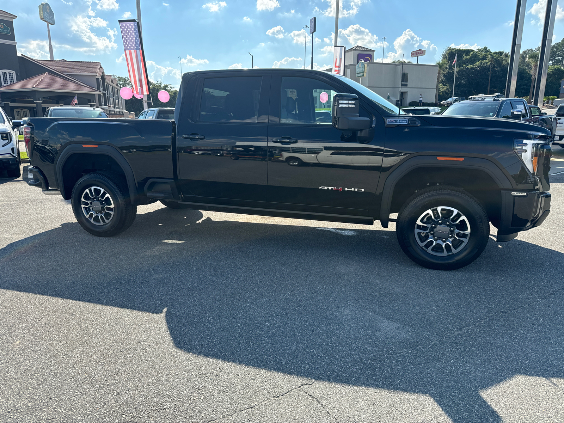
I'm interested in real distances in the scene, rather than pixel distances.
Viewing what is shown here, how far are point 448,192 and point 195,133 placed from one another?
298 centimetres

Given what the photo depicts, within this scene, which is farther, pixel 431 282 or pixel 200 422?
pixel 431 282

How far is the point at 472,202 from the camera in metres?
4.27

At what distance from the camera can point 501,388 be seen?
2.54 metres

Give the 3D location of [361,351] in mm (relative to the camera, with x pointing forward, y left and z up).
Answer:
(2934, -568, -1000)

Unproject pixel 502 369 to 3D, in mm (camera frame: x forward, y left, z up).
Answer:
(2734, -1465, -1049)

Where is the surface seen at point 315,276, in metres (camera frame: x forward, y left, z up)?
(4.31, -0.35, -0.68)

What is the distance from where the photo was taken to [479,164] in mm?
4152

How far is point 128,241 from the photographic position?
5500 mm

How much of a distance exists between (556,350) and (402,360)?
115 centimetres

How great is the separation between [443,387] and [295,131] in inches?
118

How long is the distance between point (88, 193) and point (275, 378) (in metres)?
4.09

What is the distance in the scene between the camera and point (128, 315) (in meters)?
3.47

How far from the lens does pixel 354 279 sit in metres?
4.24

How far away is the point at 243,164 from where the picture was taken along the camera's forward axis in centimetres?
484

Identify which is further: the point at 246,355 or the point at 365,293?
the point at 365,293

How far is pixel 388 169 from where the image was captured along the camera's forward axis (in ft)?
14.4

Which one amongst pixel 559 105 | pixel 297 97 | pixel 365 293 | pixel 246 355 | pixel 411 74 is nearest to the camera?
pixel 246 355

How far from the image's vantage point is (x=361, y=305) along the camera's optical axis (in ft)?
12.0

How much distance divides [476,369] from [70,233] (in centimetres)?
532

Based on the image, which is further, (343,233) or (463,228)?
(343,233)

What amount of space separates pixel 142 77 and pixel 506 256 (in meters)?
16.4

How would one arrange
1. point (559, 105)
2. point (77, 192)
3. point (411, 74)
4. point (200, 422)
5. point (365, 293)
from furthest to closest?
point (411, 74), point (559, 105), point (77, 192), point (365, 293), point (200, 422)
